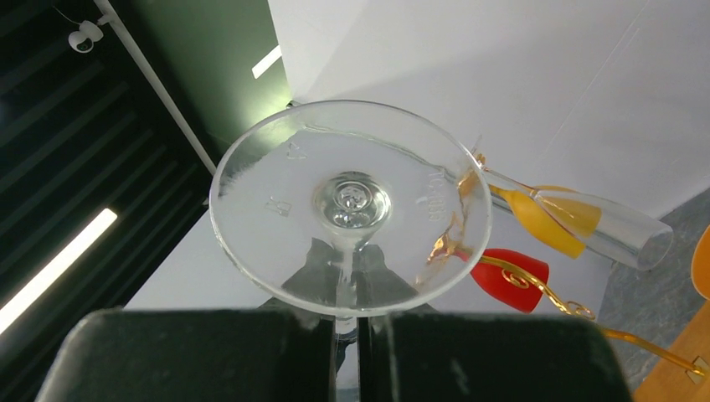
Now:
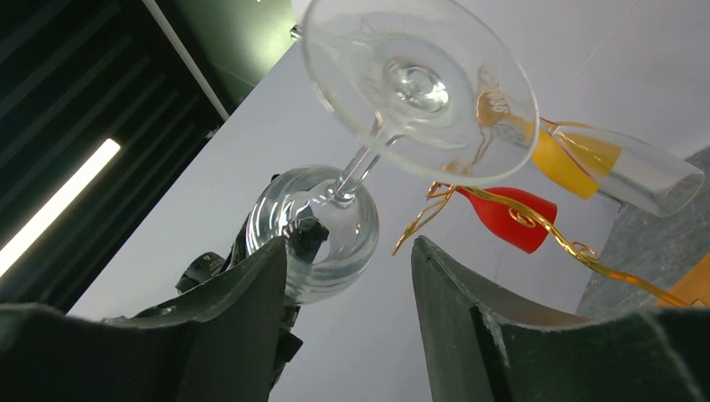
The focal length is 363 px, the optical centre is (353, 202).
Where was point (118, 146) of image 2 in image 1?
[115, 215]
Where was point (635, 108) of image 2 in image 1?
[611, 169]
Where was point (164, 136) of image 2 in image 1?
[161, 204]
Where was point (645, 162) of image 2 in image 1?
[623, 222]
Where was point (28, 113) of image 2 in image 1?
[29, 186]
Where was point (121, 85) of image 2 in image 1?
[123, 157]
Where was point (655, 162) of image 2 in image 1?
[632, 222]
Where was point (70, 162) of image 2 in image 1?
[65, 233]
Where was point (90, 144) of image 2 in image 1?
[88, 212]
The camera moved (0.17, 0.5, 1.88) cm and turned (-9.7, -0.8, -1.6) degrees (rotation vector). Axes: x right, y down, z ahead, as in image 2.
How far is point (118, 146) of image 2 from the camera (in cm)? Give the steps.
In image 1: (115, 215)
Lens distortion: small
Without the rotation = (115, 215) rotated by (9.7, 0.8, 1.6) degrees = (120, 147)
Shift in x = 120 - 118 = 2 px, too small to triangulate
Depth by eye ≈ 220.8 cm
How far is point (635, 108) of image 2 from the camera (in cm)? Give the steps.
In image 1: (611, 169)
Lens distortion: small
Without the rotation = (611, 169) rotated by (9.7, 0.8, 1.6) degrees = (628, 112)
Shift in x = 628 - 635 = -7 px, too small to triangulate
Depth by eye ≈ 64.6 cm
